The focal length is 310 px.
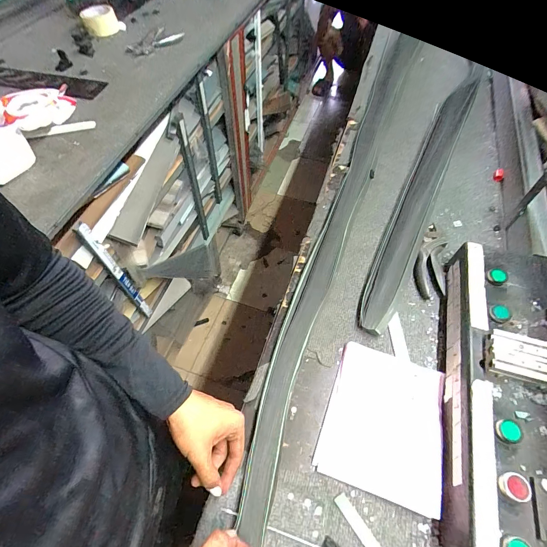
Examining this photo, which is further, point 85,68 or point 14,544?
point 85,68

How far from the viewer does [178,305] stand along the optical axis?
1415mm

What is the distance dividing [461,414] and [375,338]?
0.162 m

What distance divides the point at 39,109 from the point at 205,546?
778 mm

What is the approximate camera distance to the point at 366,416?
486 millimetres

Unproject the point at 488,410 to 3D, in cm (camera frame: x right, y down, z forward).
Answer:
(28.0, 17.8, 40.5)

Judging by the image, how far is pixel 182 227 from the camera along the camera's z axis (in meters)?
1.134

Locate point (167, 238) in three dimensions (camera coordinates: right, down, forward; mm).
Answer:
(-354, -117, 1033)

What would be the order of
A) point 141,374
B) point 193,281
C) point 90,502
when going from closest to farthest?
point 90,502, point 141,374, point 193,281

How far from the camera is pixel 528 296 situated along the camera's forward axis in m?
0.489

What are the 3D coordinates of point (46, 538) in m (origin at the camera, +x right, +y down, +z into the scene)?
(-0.161, 0.189, 0.221)

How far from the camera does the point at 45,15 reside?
80.2 cm

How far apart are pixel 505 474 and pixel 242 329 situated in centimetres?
128.4

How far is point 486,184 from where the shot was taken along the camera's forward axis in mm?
739

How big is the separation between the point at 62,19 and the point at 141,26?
206 millimetres

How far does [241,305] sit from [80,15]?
1.230 metres

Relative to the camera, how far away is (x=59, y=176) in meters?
0.599

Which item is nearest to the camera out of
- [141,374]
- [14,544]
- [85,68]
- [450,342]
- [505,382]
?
[14,544]

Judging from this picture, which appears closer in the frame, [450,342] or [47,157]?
[450,342]

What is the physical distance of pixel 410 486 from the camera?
0.427 meters

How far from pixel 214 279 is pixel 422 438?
3.809 ft

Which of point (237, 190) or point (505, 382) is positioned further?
point (237, 190)

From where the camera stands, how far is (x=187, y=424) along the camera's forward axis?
0.375 metres
